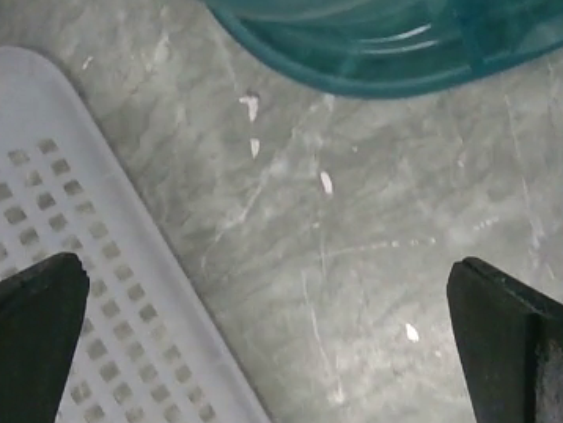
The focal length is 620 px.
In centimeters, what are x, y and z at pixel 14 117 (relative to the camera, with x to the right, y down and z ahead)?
(-10.8, -3.8, 25.1)

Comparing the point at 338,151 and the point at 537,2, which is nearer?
the point at 537,2

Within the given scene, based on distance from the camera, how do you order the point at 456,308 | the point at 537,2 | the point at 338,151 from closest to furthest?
the point at 456,308 → the point at 537,2 → the point at 338,151

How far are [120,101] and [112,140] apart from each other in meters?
0.019

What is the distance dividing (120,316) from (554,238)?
17.2cm

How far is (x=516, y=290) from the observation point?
0.382 ft

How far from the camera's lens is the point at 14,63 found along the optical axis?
0.906 ft

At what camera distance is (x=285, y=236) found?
0.814 ft

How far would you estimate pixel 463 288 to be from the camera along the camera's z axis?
0.142 metres

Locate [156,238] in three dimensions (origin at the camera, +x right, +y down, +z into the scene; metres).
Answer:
(-0.055, 0.012, 0.276)

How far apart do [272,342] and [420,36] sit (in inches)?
5.56

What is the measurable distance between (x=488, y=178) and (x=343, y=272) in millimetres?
67

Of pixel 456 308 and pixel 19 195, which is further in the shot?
pixel 19 195

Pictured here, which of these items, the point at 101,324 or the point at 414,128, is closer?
the point at 414,128

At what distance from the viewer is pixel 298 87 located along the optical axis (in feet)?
0.736

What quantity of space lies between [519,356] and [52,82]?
0.737 feet

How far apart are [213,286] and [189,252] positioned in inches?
0.72

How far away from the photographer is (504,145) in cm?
20.1

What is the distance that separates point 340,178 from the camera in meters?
0.230

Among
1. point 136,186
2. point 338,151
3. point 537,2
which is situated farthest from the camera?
point 136,186

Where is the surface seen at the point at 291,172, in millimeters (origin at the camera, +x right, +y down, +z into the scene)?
(4, -15, 237)

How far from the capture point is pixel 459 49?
196 millimetres

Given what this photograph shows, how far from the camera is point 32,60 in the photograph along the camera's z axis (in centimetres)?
27.3
